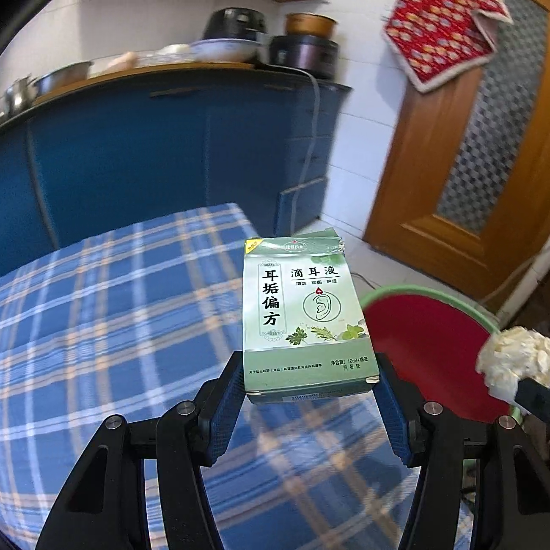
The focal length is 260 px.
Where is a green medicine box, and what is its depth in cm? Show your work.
Location: (307, 313)
Edges: (242, 325), (361, 309)
Size in the image = sqrt((361 - 242)**2 + (325 - 309)**2) = 120 px
Physical size ~ 5.5 cm
Depth = focal length * physical size / size in the image = 260 * 5.5 / 120 = 11.9 cm
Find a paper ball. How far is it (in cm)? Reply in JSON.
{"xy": [517, 359], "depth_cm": 12.6}
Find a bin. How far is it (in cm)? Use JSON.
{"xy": [428, 338], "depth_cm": 38.3}
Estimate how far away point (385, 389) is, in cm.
9.2
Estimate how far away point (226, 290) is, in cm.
25.6
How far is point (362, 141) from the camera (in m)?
1.12
